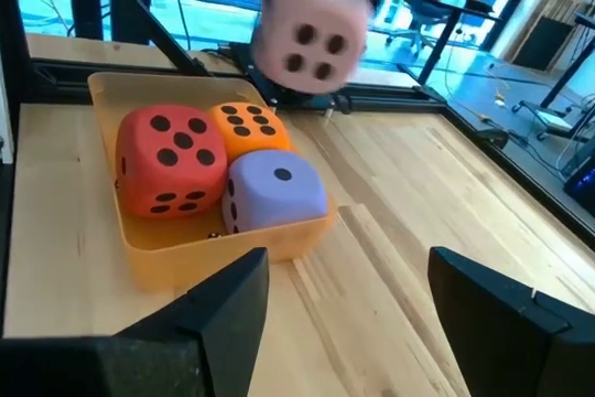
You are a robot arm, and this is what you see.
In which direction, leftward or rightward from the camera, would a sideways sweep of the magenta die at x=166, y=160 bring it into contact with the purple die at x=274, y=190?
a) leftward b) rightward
b) rightward
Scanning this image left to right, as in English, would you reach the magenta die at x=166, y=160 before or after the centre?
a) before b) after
a) before
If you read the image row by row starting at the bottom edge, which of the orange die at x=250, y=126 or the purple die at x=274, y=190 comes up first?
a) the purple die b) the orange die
a) the purple die
